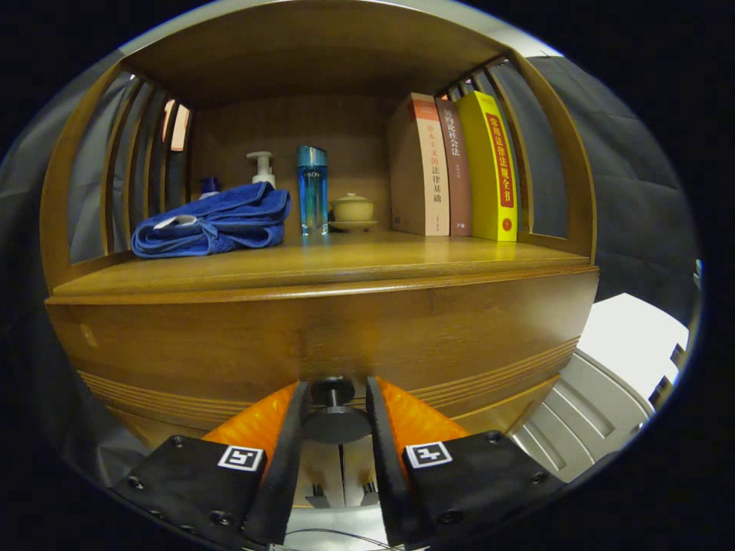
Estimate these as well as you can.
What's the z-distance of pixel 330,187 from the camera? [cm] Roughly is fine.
About 47 centimetres from the camera.
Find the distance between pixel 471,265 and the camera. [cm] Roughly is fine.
Somewhere near 15 centimetres.
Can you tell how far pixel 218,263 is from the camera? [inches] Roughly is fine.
Depth: 6 inches.
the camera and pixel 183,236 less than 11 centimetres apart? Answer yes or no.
no
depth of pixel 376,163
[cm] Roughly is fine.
Somewhere near 47 centimetres.
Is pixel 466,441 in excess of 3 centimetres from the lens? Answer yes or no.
yes
